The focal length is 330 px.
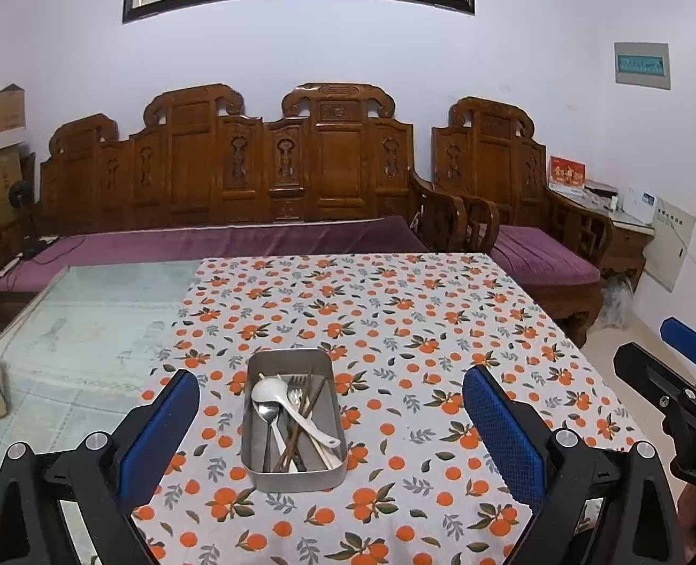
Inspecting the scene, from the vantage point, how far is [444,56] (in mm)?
1310

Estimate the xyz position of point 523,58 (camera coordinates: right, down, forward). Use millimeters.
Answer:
(988, -1222, 1308)

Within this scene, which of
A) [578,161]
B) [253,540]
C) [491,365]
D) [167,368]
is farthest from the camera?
[578,161]

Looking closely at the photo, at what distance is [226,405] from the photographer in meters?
0.441

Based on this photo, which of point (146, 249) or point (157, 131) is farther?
point (157, 131)

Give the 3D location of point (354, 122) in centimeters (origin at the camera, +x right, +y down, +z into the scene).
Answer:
(3.9, -74.2, 139.8)

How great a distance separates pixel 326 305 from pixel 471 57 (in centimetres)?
151.5

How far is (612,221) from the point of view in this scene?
1.073m

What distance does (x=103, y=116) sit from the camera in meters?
1.201

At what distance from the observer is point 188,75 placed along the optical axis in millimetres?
1220

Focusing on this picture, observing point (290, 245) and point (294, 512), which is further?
point (290, 245)

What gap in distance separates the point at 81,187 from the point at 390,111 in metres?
1.664

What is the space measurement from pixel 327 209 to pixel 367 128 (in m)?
0.433

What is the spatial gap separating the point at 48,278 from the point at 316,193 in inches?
49.53

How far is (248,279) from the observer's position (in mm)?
771

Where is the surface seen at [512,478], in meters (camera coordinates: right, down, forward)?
(0.047, 0.055, 0.072)

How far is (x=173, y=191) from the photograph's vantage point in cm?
137.8

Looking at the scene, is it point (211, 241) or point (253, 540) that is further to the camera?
point (211, 241)

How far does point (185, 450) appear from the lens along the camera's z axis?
362mm

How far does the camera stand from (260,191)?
56.42 inches

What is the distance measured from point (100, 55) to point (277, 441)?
6.505 ft

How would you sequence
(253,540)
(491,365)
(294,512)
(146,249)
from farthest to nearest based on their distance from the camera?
(146,249)
(491,365)
(294,512)
(253,540)

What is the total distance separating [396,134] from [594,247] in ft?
3.558
